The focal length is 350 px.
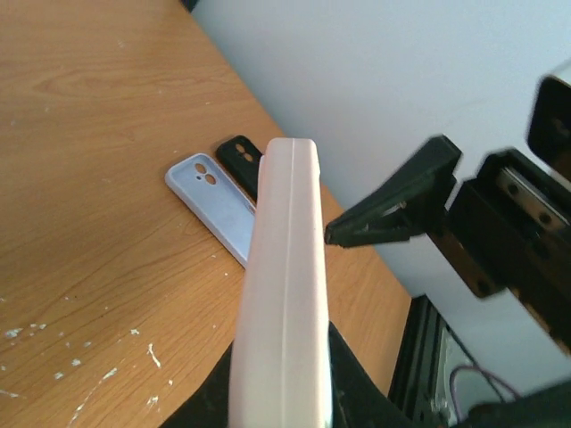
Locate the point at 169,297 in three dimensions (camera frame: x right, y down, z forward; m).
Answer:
(-0.101, 0.074, 0.312)

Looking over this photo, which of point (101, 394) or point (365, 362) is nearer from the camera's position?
point (365, 362)

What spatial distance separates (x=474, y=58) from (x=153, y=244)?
0.51 m

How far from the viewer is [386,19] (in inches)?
20.93

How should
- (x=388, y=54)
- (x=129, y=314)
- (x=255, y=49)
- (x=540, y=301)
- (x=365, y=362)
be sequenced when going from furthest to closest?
(x=255, y=49), (x=388, y=54), (x=129, y=314), (x=540, y=301), (x=365, y=362)

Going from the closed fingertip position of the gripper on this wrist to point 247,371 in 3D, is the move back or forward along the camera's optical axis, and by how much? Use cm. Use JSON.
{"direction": "back", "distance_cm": 3.8}

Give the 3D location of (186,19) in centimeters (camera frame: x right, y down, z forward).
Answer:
(-16.6, -33.7, 59.5)

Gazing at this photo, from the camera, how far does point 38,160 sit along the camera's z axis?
29.4cm

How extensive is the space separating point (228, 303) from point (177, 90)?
0.30 m

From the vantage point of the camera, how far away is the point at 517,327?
2.038ft

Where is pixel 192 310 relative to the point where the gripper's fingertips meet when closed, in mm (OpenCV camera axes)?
(-84, 53, 226)

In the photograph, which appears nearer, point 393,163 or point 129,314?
point 129,314

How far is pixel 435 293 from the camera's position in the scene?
0.66 m

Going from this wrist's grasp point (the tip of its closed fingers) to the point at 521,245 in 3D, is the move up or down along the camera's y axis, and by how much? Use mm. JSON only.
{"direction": "up", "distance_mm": 19}

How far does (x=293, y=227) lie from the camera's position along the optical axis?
0.08 metres

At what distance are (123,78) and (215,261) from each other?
24.7cm

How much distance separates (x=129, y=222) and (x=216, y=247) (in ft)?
0.31

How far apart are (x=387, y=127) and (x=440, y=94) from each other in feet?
0.30

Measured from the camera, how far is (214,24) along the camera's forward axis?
655 mm

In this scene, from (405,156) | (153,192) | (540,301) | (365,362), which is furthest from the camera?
(405,156)

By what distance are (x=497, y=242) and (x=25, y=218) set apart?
0.32 meters

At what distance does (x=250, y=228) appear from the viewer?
0.43 metres

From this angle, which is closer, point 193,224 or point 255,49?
point 193,224

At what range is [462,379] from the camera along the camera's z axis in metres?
0.60

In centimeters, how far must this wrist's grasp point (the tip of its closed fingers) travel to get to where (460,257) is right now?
14.9

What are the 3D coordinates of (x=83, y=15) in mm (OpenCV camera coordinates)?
(-244, -245, 423)

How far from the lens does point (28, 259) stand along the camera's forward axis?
0.25 meters
